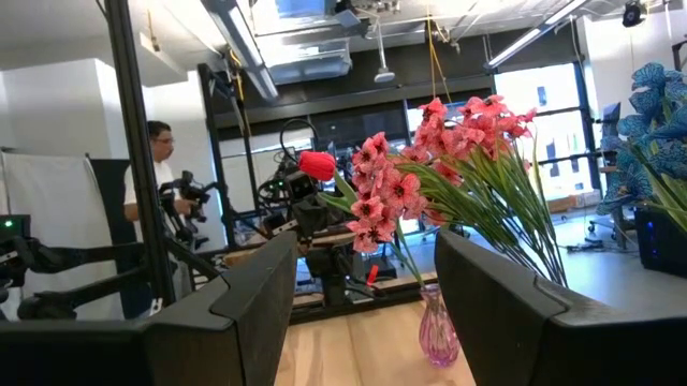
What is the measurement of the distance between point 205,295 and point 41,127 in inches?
172.06

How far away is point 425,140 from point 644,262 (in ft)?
11.37

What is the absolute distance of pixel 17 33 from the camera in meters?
3.08

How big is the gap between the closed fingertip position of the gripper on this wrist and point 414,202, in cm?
23.1

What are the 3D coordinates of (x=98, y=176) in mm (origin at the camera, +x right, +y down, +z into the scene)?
(-2409, -130, 3426)

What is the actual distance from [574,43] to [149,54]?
5.10 meters

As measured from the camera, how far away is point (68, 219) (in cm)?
307.8

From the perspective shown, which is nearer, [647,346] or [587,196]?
[647,346]

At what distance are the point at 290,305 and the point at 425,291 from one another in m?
0.45

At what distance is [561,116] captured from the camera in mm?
4665

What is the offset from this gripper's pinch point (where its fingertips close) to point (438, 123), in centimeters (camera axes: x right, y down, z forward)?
(8.5, -8.4, 23.6)

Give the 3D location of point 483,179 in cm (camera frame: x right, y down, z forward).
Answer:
(14.1, -1.0, 34.6)

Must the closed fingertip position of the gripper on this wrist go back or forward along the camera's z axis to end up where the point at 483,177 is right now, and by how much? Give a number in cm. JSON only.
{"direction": "forward", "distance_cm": 23.6}

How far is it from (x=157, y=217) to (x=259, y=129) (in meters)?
4.01

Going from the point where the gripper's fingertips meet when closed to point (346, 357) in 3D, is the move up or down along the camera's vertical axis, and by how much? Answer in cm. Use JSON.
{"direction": "down", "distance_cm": 25.8}

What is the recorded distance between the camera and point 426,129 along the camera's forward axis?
34.9 cm

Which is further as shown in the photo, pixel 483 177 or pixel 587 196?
pixel 587 196

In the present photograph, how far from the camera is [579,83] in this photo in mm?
4643

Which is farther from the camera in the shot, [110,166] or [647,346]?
[110,166]

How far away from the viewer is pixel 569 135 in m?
4.67

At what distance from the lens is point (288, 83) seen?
456.1cm

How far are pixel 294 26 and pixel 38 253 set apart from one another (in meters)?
3.27

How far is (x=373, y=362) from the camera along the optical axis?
0.54 m

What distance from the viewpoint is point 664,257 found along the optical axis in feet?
8.65

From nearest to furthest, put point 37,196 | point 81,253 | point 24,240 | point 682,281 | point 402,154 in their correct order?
point 402,154 < point 24,240 < point 81,253 < point 682,281 < point 37,196

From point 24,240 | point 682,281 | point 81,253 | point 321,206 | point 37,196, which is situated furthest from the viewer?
point 37,196

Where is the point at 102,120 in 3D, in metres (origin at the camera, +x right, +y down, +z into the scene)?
(-2.325, -0.670, 3.364)
